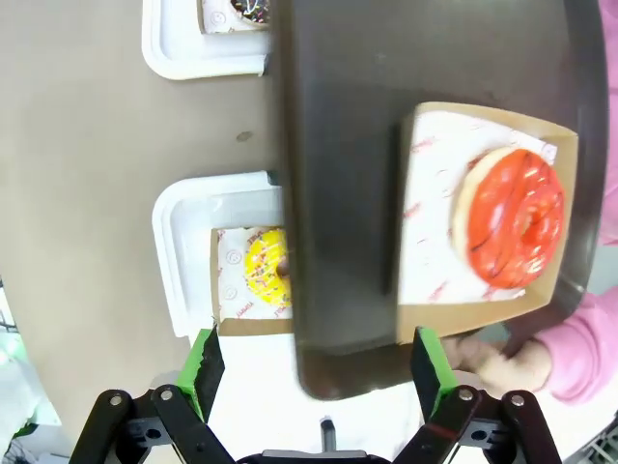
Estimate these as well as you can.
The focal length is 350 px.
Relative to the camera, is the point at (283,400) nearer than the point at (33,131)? No
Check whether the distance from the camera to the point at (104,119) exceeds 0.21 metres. Yes
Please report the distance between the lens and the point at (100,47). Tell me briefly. It's roughly 0.299 metres from the lens.
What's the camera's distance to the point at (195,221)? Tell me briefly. Looks like 0.370 metres.
